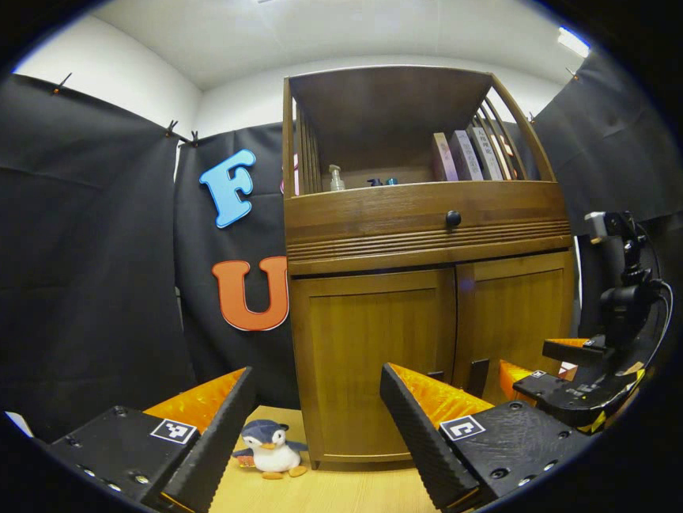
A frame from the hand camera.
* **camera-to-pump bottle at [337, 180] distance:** 74.1 centimetres
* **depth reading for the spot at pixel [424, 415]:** 8.4 centimetres
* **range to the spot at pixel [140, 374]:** 52.8 centimetres
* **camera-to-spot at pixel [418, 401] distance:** 9.7 centimetres
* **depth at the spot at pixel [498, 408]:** 7.1 centimetres
